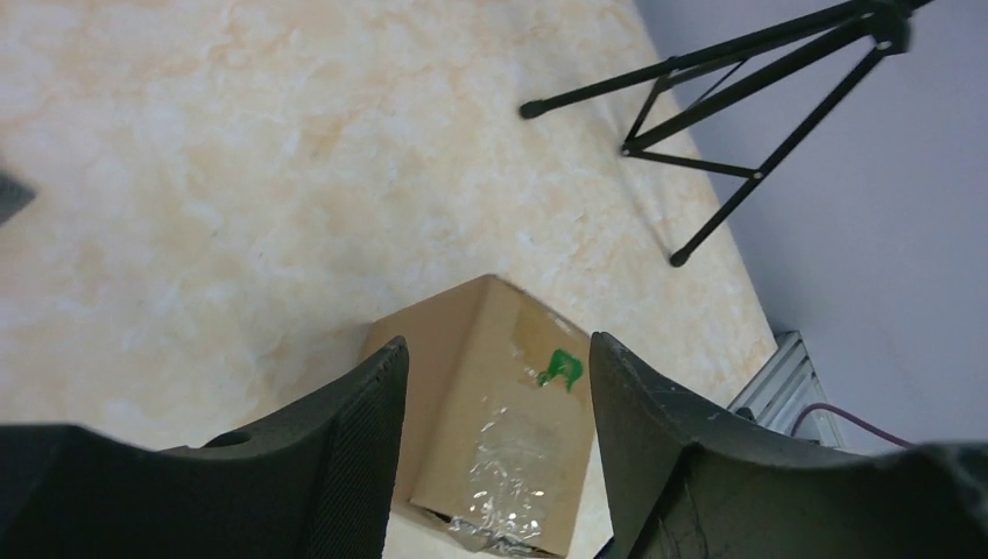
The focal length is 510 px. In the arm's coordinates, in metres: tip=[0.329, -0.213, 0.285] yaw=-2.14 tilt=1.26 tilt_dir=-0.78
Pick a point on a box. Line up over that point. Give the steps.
Box: at (499, 412)
Spot straight below the gripper: (296, 406)
Error right in the image: about 0.057 m
Error up in the image: about -0.012 m
Image right, in the arm's axes = (cos(yaw), sin(yaw)) = (cos(-2.14), sin(-2.14)) = (-0.539, -0.842)
Image up, in the arm's axes = (-sin(yaw), cos(yaw)) = (0.842, -0.539)
Move = error right * image right + error up * image up = 0.057 * (-0.539, -0.842) + (-0.012) * (0.842, -0.539) = (-0.041, -0.042) m
Goal = tip + move = (0.329, -0.213) + (-0.041, -0.042) = (0.288, -0.255) m
Distance to move = sqrt((-0.041)^2 + (-0.042)^2) = 0.059 m
Already lined up (within 0.02 m)? 0.059 >= 0.02, so no
